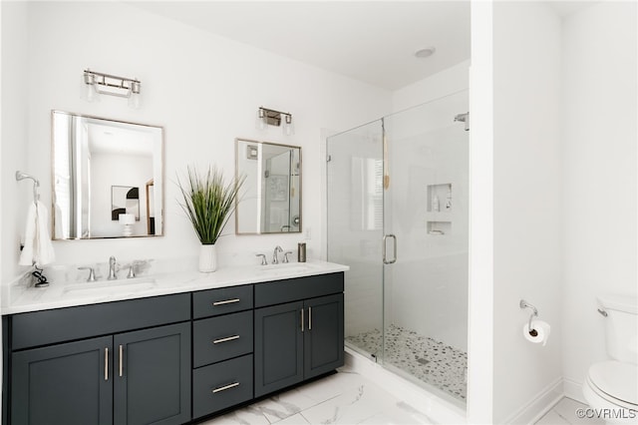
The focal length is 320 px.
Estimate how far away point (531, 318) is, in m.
1.81
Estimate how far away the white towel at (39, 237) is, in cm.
167.7
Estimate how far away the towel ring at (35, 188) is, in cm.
168.6
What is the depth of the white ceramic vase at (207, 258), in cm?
226.4
